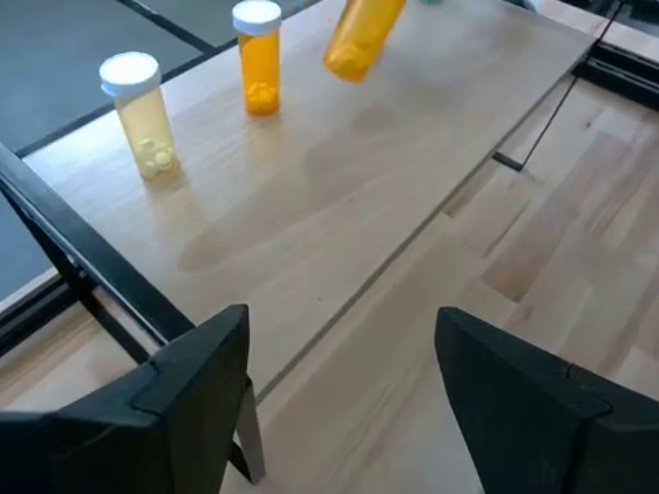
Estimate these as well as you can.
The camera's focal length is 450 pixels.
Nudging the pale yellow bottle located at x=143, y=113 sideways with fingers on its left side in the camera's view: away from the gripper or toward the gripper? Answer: toward the gripper
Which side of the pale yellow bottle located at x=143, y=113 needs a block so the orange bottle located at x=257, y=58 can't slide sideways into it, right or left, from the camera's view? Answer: right
